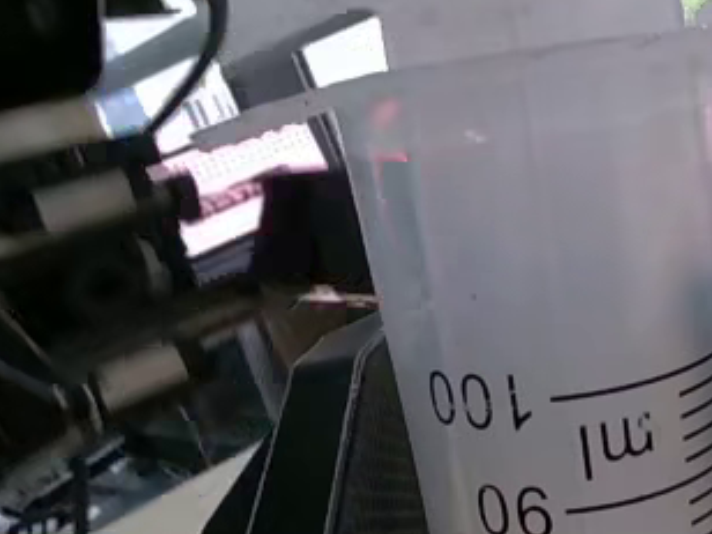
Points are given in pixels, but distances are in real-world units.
Straight-line distance, the spot at 396,271 to the spot at 701,253: 3cm.
Relative to the camera, the spot at 602,255 sits at a depth of 7cm.
The camera sees the spot at 701,253 at a depth of 7cm.
From the viewpoint of this photo, the spot at 562,137 is 7cm away.
The photo places the spot at 646,12 at a depth of 7cm.
